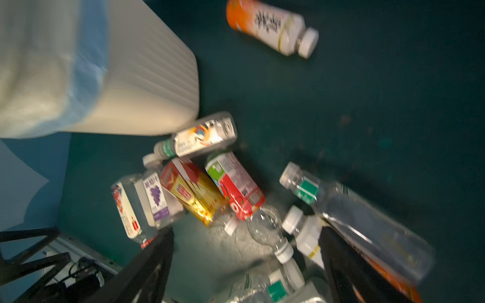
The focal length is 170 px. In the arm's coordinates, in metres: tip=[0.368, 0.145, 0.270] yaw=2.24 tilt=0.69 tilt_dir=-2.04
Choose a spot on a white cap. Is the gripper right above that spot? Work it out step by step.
White cap: at (309, 40)
Spot straight below the gripper: (284, 194)
Gap right in the picture ≈ 0.053 m
Gap up in the picture ≈ 0.250 m
Picture right, in the arm's axes = (cos(yaw), sin(yaw)) = (cos(2.24), sin(2.24)) = (-0.620, 0.784)
Picture up, in the arm's axes = (-sin(yaw), cos(yaw)) = (-0.784, -0.620)
Move = gap right × picture right + gap up × picture up = 0.053 × (-0.620, 0.784) + 0.250 × (-0.784, -0.620) = (-0.229, -0.113) m
Target = tip + move = (0.368, 0.145) + (-0.229, -0.113) = (0.139, 0.032) m
Length of the move = √((-0.229)² + (-0.113)²) = 0.255 m
Lined up (within 0.02 m)? 0.255 ≥ 0.02, so no
